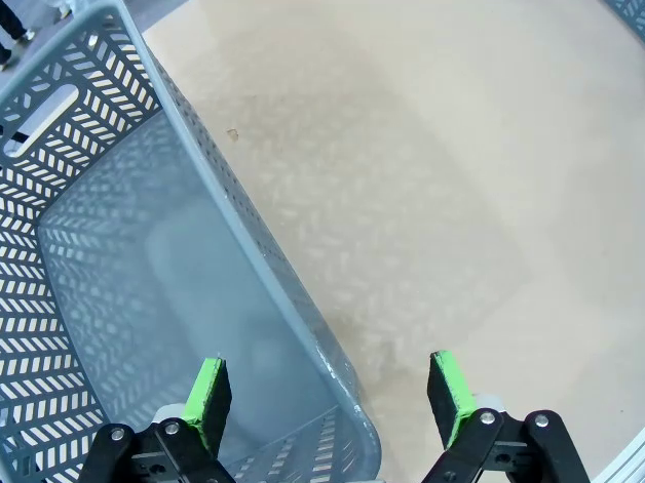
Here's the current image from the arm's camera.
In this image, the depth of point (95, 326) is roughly 10 inches.
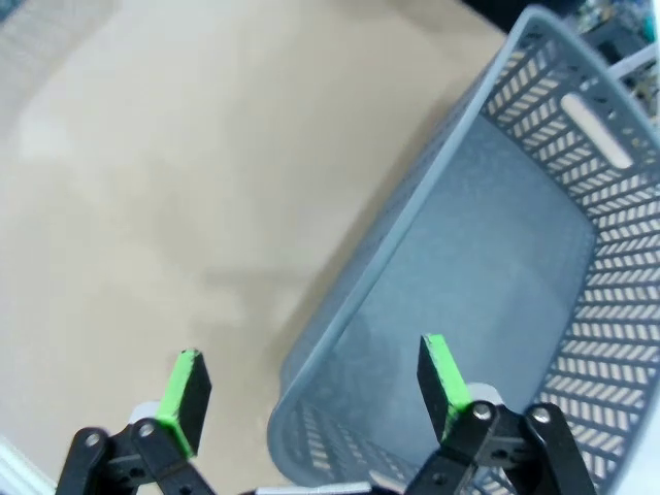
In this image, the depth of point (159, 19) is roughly 10 inches.
